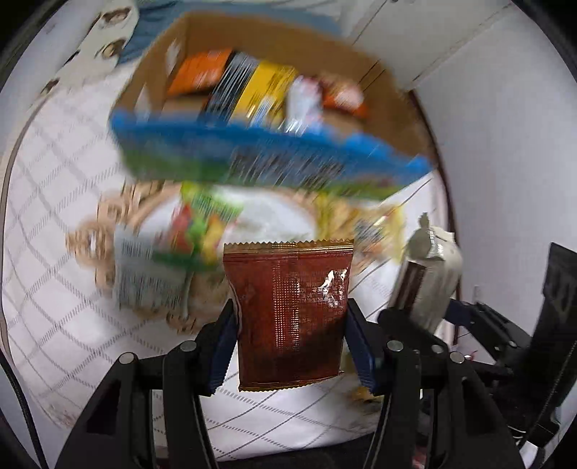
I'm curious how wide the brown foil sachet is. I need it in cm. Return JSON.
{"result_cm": 5.3}
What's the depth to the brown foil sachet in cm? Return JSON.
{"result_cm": 10.5}
